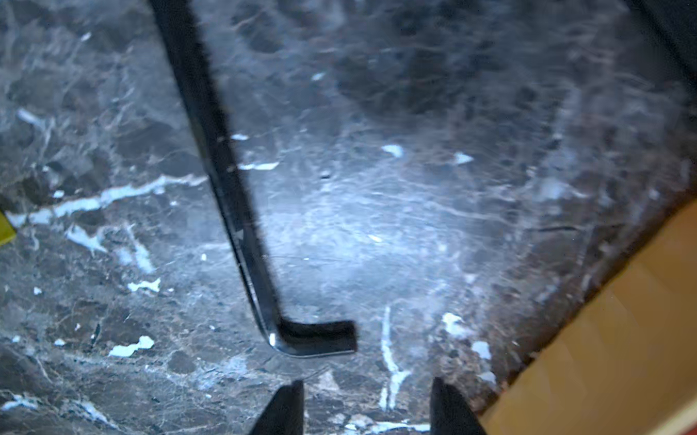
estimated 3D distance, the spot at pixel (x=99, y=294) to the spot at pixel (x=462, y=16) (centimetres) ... 20.8
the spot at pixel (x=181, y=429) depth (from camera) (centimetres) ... 23.1
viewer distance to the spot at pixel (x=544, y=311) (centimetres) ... 16.7
